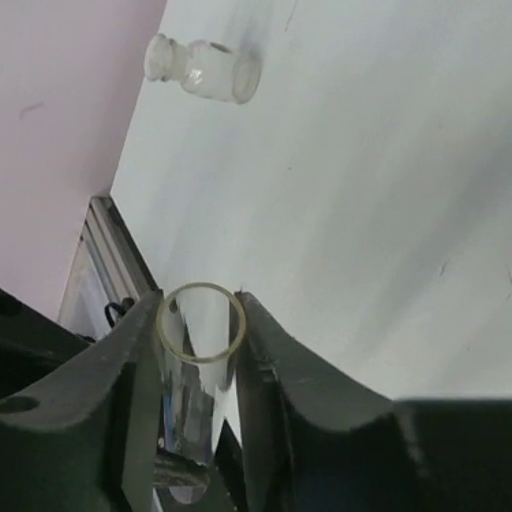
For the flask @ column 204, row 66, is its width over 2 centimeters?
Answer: yes
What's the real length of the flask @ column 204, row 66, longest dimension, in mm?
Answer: approximately 100 millimeters
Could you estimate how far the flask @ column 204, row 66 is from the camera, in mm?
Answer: approximately 436 millimeters
